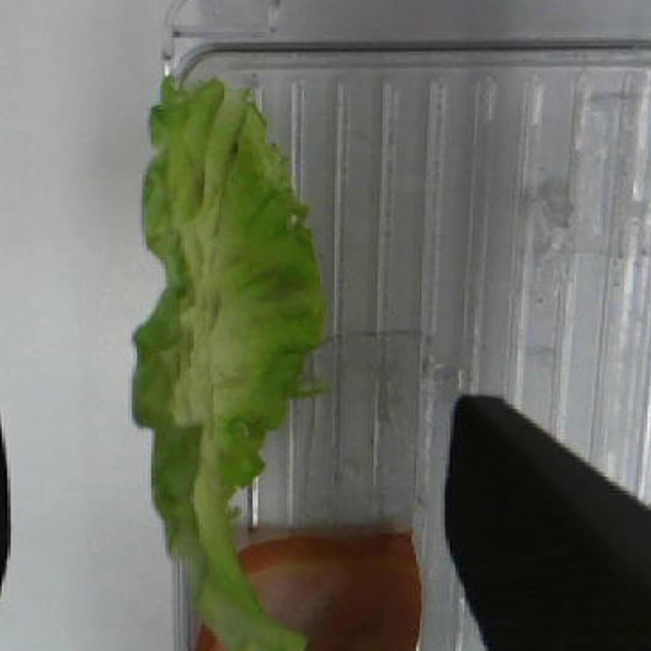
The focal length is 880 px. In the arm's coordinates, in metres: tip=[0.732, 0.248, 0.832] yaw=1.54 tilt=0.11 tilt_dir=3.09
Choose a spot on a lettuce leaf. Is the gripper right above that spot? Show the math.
Lettuce leaf: pixel (233, 326)
Where the gripper would land: (214, 298)
Error right in the picture: about 0.005 m
Error up in the picture: about -0.011 m
Picture right, in the arm's axes = (cos(yaw), sin(yaw)) = (cos(1.54), sin(1.54)) = (0.031, 1.000)
Picture up, in the arm's axes = (-sin(yaw), cos(yaw)) = (-1.000, 0.031)
Move = error right * picture right + error up * picture up = 0.005 * (0.031, 1.000) + (-0.011) * (-1.000, 0.031) = (0.011, 0.005) m
New position = tip + move = (0.732, 0.248) + (0.011, 0.005) = (0.743, 0.253) m
Distance to move = sqrt(0.011^2 + 0.005^2) = 0.012 m
Lined up (within 0.02 m)? 0.012 < 0.02, so yes
